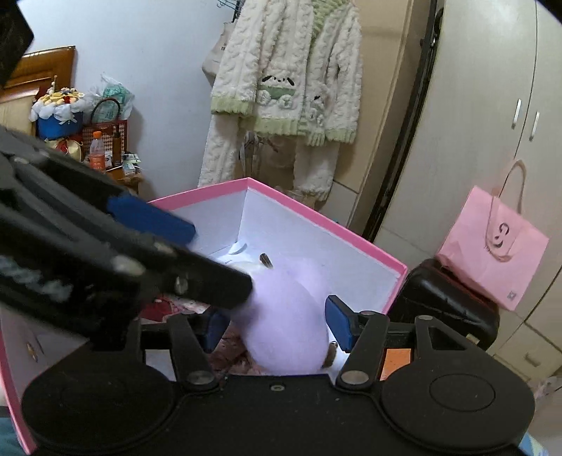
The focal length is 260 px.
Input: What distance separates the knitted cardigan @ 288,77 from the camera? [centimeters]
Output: From where the picture was taken, the knitted cardigan @ 288,77 is about 69 centimeters away.
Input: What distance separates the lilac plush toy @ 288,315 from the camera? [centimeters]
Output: From where the picture was taken, the lilac plush toy @ 288,315 is about 13 centimeters away.
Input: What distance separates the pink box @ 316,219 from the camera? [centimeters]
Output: From where the picture was taken, the pink box @ 316,219 is about 26 centimeters away.
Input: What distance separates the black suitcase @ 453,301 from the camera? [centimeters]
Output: From where the picture was taken, the black suitcase @ 453,301 is about 61 centimeters away.
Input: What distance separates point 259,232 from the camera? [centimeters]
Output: From where the picture was taken, point 259,232 is about 32 centimeters away.
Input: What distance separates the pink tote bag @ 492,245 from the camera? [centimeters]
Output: From where the picture was taken, the pink tote bag @ 492,245 is about 57 centimeters away.
